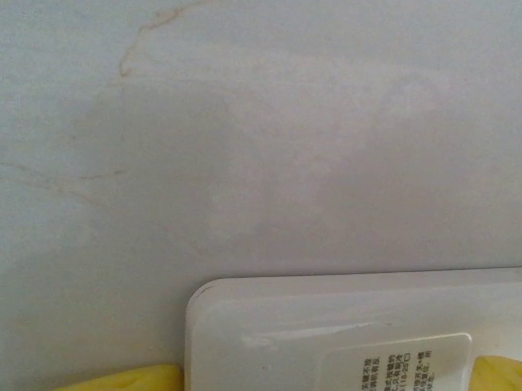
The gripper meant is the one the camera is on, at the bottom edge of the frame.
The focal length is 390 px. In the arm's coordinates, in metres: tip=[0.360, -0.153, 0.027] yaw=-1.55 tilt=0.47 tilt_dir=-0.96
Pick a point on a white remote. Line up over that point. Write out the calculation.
White remote: at (297, 333)
Going straight down, the gripper lands at: (322, 376)
Gap right in the image ≈ -0.009 m
Gap up in the image ≈ 0.017 m
Image right, in the arm's axes = (cos(yaw), sin(yaw)) = (cos(-1.55), sin(-1.55)) = (0.021, -1.000)
Image up, in the arm's axes = (-sin(yaw), cos(yaw)) = (1.000, 0.021)
Move = gap right · image right + gap up · image up = -0.009 · (0.021, -1.000) + 0.017 · (1.000, 0.021) = (0.017, 0.009) m
Target = tip + move = (0.360, -0.153) + (0.017, 0.009) = (0.377, -0.144) m
Length of the move = √(0.017² + 0.009²) = 0.019 m
Already lined up (within 0.02 m)? 0.019 < 0.02, so yes
